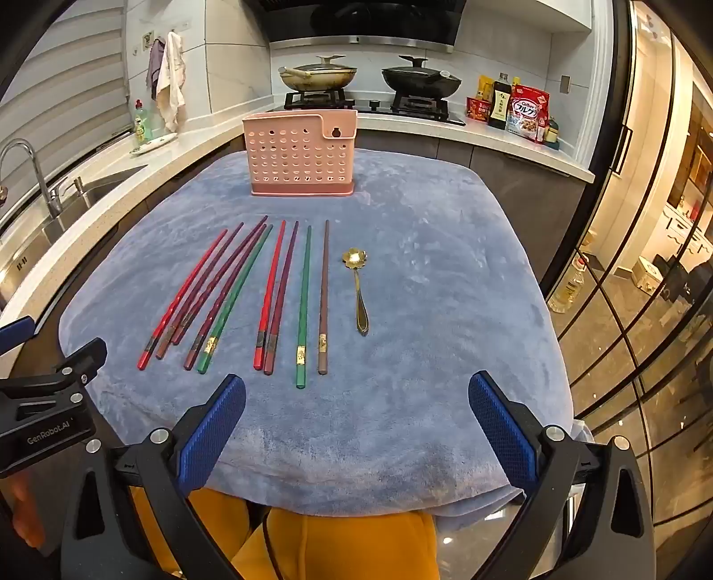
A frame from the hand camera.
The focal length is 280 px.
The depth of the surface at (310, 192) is 44.7 cm.
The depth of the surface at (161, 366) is 22.0 cm.
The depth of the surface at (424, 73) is 71.8 cm.
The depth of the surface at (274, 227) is 37.9 cm.
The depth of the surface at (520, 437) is 6.6 cm.
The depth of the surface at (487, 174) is 82.2 cm.
